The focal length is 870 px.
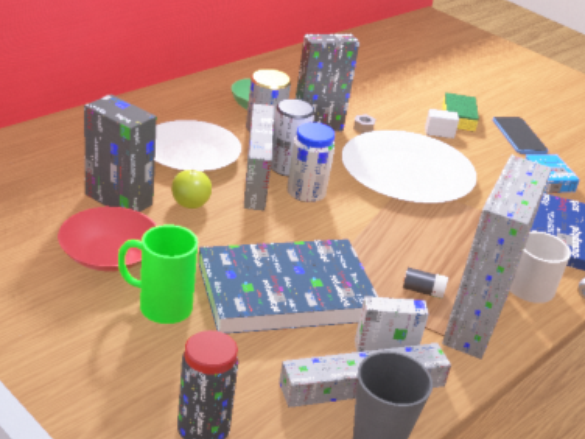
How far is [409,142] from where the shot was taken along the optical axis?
1656 millimetres

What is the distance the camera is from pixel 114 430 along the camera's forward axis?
1011 mm

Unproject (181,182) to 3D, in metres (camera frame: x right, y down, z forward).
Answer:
(-0.176, -0.058, 1.372)

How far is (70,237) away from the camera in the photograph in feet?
4.174

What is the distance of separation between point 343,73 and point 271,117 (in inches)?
7.99

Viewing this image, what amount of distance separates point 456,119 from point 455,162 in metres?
0.127

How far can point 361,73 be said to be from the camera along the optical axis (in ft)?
6.303

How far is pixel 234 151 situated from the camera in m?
1.537

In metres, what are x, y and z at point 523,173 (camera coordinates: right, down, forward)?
(0.310, -0.062, 1.164)

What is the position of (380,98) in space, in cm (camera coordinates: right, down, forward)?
(18.5, -25.5, 183.0)

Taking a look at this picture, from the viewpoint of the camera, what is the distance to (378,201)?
149.6 centimetres

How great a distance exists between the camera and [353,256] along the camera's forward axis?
51.26 inches

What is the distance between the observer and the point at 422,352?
1.132 meters

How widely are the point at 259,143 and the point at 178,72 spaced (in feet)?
1.487

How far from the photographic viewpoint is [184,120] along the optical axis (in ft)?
5.242
